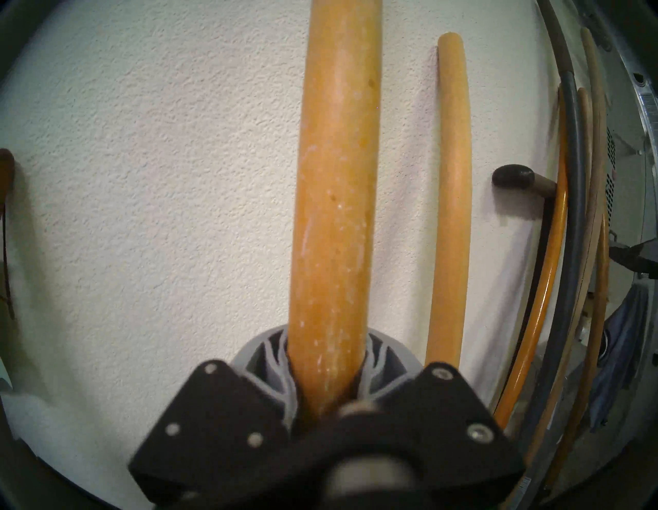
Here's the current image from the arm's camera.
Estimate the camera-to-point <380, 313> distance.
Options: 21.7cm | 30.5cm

30.5cm

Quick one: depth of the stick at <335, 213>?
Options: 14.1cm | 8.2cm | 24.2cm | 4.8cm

8.2cm

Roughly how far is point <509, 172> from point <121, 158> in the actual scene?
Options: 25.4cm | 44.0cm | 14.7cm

44.0cm

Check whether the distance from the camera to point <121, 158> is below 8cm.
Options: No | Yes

No

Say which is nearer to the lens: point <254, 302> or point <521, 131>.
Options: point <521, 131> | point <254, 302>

point <254, 302>

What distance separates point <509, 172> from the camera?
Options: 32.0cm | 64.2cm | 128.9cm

32.0cm

